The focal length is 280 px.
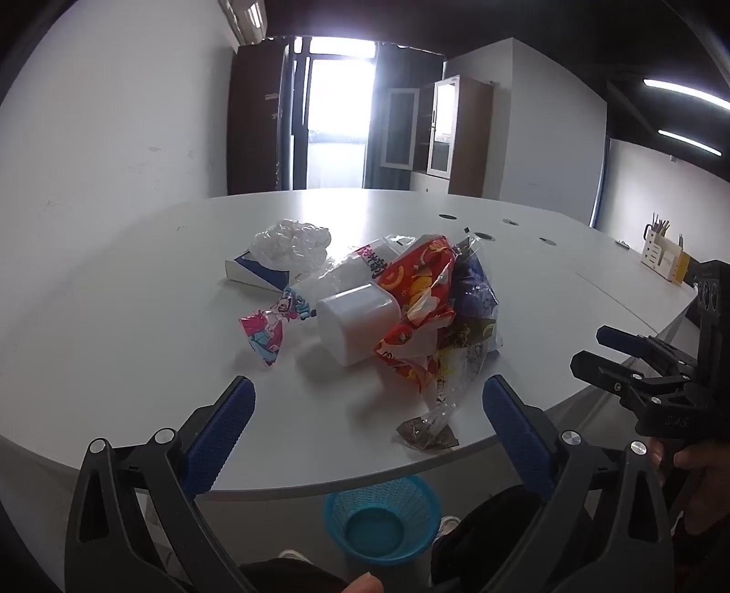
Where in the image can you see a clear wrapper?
(434, 415)

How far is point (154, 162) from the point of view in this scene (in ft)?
2.601

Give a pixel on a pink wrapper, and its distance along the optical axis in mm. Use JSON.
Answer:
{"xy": [267, 329], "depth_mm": 249}

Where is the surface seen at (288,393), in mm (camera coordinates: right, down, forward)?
(-69, 79, 227)

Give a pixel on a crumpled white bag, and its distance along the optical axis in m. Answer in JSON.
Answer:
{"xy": [292, 244], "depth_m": 0.371}

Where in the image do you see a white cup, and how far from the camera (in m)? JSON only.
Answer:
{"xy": [358, 322], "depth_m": 0.240}

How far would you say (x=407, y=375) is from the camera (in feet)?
0.777

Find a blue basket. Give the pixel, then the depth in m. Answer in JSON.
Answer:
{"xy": [382, 520], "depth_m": 0.686}

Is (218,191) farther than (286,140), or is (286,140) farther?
(286,140)

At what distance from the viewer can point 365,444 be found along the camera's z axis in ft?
0.621

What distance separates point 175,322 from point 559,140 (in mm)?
3272

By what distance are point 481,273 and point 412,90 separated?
11.195 ft

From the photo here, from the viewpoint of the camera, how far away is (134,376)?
8.18 inches

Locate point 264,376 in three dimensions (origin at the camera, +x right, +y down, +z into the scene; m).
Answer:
(-0.096, 0.068, 0.241)

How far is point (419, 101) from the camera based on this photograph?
2.609 metres

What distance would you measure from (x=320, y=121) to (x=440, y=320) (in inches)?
143.56

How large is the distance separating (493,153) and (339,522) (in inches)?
113.68

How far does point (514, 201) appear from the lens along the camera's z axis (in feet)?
7.558

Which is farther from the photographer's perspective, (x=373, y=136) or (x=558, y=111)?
(x=373, y=136)

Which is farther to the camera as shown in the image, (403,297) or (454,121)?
(454,121)

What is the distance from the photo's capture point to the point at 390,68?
252.2cm

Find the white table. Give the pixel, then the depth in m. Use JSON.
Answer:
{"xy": [137, 292], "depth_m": 0.343}

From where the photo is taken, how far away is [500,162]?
2.155 meters
